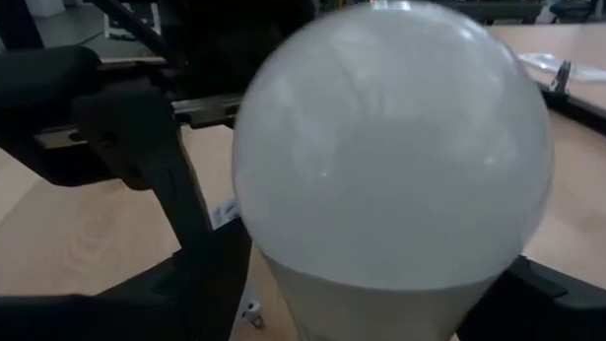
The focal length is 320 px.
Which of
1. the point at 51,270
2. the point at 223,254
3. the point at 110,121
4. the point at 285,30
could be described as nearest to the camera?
the point at 223,254

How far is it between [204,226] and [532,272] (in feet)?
0.293

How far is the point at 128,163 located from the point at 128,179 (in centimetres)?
1.5

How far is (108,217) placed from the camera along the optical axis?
251 millimetres

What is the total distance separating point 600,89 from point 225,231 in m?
0.656

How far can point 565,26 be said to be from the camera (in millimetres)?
987

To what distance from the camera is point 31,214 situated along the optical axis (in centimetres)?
25.3

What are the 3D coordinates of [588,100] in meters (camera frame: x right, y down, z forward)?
(0.418, -0.103, 0.462)

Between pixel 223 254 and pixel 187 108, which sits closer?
pixel 223 254

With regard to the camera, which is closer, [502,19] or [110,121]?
[110,121]

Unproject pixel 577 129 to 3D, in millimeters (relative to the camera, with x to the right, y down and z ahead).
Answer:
(333, -50, 382)

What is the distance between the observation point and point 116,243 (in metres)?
0.227

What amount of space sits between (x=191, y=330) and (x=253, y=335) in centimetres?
12.0

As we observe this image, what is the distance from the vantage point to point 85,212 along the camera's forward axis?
10.06 inches

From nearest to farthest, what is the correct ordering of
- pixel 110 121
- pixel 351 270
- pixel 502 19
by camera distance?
pixel 351 270 → pixel 110 121 → pixel 502 19

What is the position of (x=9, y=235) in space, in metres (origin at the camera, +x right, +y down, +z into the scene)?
(-0.217, 0.048, 0.234)

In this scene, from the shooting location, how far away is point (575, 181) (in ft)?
0.959

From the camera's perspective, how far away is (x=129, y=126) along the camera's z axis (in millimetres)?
107

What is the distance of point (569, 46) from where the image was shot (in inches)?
29.56

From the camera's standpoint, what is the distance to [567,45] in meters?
0.761

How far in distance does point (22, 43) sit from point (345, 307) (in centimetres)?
59.8

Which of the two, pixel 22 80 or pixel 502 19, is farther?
pixel 502 19

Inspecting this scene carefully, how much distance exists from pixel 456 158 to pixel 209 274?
0.190 feet
